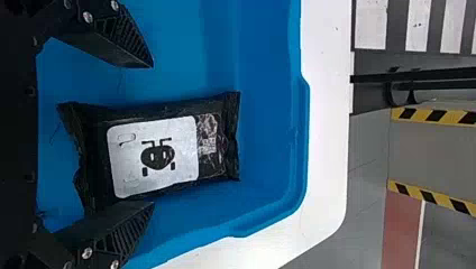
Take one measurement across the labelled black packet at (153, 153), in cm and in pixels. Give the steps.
Real size ≈ 12.5 cm
Edge pixels: (80, 158), (236, 148)
Size in pixels = √((236 - 80)² + (158 - 148)²) = 156 px
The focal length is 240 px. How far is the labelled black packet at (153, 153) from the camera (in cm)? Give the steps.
Depth = focal length · real size / size in pixels = 240 · 12.5 / 156 = 19.2 cm
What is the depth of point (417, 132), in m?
1.82
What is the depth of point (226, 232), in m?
0.19
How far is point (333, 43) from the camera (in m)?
0.33
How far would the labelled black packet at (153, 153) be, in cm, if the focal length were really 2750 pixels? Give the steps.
Depth = focal length · real size / size in pixels = 2750 · 12.5 / 156 = 220.4 cm
